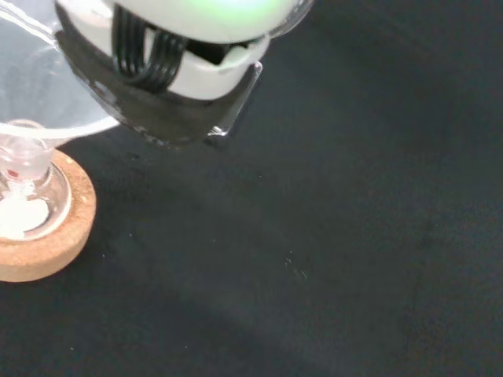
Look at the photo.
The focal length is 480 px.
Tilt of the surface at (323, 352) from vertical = 90°
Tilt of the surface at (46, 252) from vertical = 80°
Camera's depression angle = 54°
